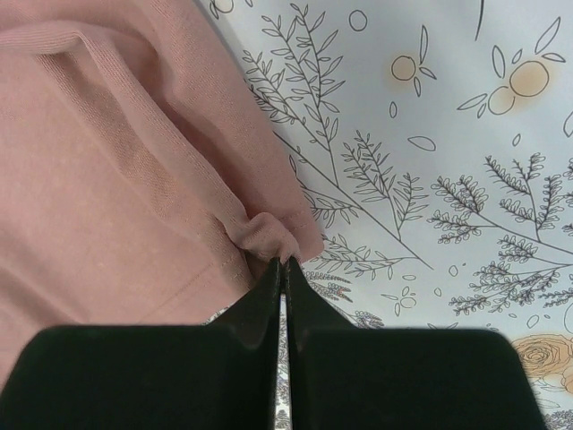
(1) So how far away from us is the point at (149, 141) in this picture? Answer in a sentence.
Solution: It's about 129 mm away.
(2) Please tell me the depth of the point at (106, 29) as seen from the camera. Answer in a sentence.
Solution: I'd say 119 mm.
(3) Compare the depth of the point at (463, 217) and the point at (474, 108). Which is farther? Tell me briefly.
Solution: Looks like the point at (463, 217).
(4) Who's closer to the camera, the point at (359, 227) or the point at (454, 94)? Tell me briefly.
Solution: Going with the point at (454, 94).
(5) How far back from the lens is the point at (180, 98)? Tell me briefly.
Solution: Depth: 128 mm.
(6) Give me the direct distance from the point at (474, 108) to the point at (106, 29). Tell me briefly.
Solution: Approximately 132 mm.
